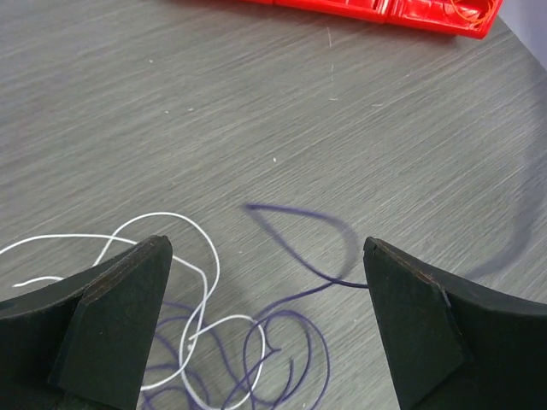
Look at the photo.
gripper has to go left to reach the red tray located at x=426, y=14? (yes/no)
No
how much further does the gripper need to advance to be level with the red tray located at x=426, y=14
Approximately 29.7 centimetres
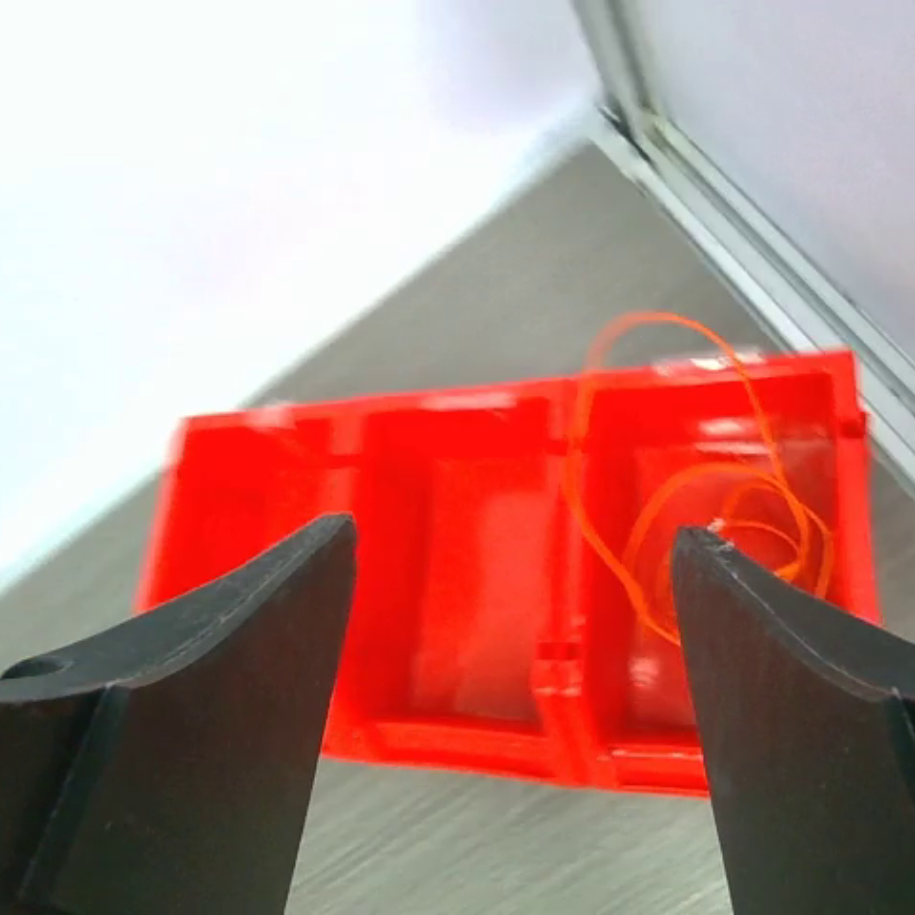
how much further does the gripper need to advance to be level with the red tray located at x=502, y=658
Approximately 8.8 centimetres
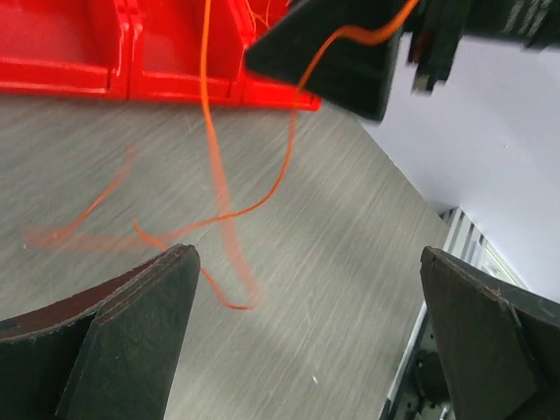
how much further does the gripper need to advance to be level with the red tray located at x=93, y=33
Approximately 29.5 centimetres
